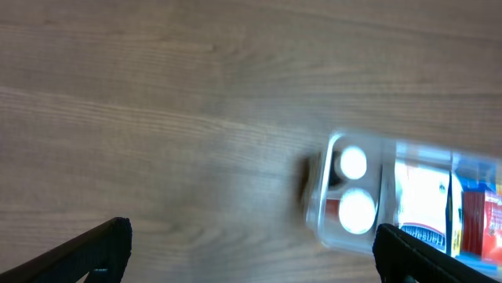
1. If I wanted my jaws lined up with the container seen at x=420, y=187, how far would I slide sideways? Answer in m. Round it.
0.23 m right.
2. How far forward, along the gripper's axis, is the container from the tips of the jaws? Answer in m. Round it.
0.21 m.
